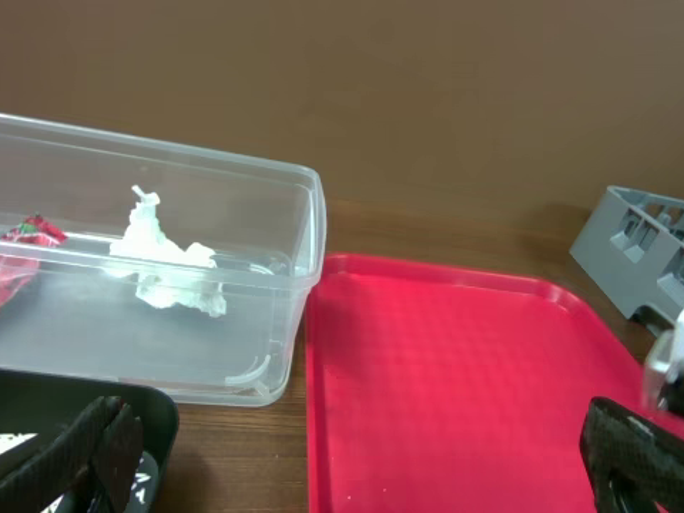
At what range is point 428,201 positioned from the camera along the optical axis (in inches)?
24.83

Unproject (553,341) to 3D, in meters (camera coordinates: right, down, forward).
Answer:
(0.203, 0.081, 0.432)

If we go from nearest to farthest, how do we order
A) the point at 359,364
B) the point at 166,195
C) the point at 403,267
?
the point at 359,364 → the point at 166,195 → the point at 403,267

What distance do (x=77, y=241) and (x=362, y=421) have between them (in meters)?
0.295

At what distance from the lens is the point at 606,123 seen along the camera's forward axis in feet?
1.925

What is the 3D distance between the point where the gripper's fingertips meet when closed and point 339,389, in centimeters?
24.4

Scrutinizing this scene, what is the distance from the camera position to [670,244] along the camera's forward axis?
460 millimetres

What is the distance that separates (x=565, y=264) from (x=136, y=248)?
509 millimetres

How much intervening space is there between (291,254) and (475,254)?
0.801 feet

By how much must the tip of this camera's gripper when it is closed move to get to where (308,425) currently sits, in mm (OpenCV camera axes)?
(-23, 69, 186)

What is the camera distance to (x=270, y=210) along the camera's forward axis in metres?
0.424

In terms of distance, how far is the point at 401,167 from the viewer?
23.74 inches

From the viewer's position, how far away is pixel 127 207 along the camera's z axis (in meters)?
0.415

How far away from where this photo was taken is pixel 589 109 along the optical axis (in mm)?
576

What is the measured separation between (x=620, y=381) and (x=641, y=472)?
1.275ft

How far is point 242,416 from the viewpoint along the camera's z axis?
11.71 inches

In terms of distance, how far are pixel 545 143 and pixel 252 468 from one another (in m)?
0.533

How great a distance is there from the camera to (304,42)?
516 millimetres

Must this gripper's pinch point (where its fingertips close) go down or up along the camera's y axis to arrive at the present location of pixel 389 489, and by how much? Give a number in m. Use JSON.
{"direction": "down", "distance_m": 0.104}

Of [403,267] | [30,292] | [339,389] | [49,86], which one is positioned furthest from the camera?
[49,86]

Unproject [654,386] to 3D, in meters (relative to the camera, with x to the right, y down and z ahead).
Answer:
(0.137, 0.057, 0.195)

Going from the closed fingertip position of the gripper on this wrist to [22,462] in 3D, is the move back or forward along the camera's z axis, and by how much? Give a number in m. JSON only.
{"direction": "back", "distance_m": 0.028}

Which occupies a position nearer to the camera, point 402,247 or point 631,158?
point 402,247

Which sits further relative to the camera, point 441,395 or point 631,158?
point 631,158

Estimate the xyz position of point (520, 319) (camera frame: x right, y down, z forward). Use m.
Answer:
(0.179, 0.063, 0.453)

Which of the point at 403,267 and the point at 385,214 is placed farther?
the point at 385,214

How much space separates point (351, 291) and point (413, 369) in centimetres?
10.6
